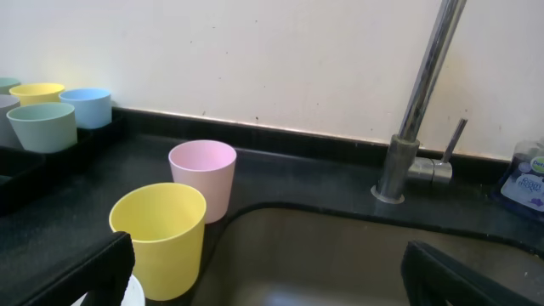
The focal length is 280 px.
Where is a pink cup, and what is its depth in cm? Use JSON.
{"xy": [205, 178], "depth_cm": 29.7}
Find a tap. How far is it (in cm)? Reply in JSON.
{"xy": [416, 111], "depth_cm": 35.3}
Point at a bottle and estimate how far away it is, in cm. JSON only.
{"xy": [527, 182], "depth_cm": 39.1}
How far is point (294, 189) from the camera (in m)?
0.41
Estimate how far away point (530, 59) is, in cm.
39.5
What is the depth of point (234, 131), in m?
0.50
